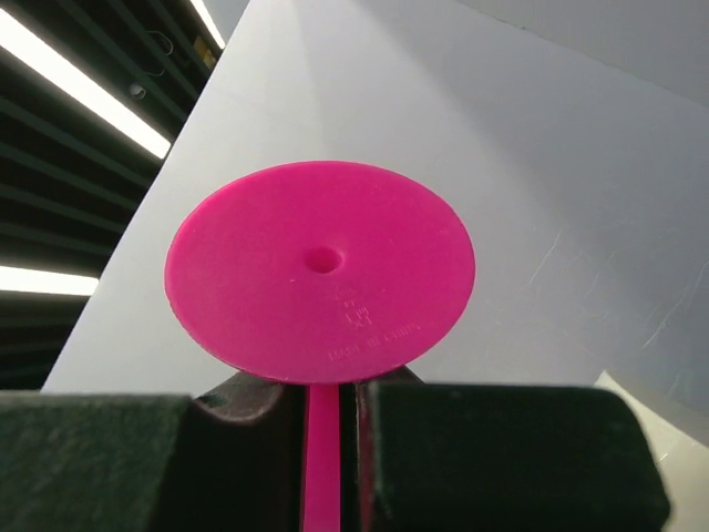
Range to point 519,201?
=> Roughly 66.1 centimeters.
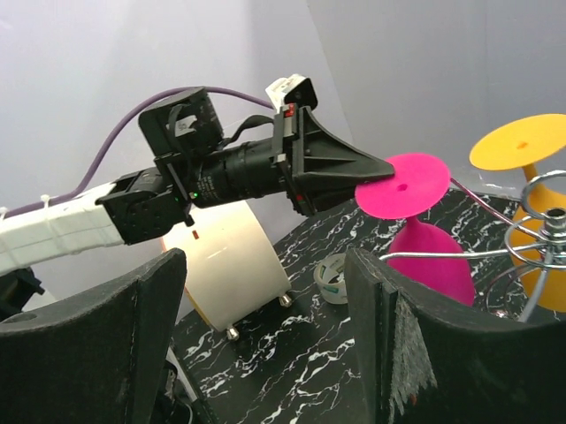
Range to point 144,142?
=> Roughly 73.8 centimeters.
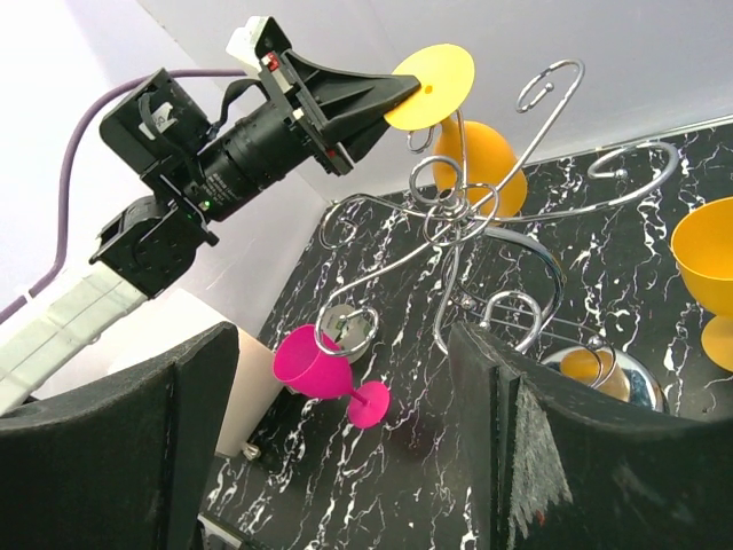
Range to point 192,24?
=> Roughly 84.7 centimeters.
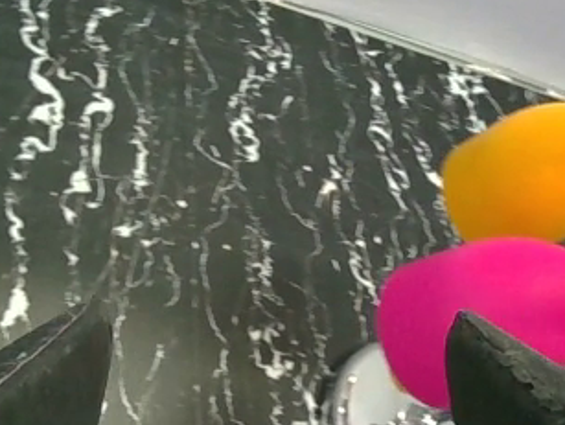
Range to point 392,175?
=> Roughly 70.2 centimeters.
